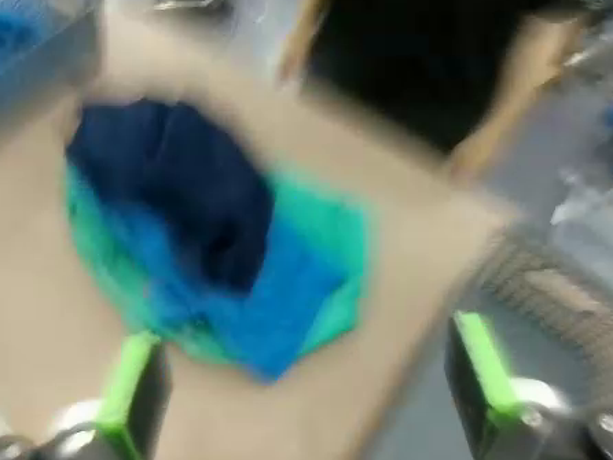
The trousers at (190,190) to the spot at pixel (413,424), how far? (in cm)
32 centimetres.
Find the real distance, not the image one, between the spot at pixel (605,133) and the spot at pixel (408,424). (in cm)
216 centimetres.
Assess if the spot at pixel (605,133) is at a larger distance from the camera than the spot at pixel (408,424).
Yep.
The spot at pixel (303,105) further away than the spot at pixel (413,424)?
Yep.
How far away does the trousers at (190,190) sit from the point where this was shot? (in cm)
45 centimetres.
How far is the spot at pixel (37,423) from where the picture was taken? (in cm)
43 centimetres.
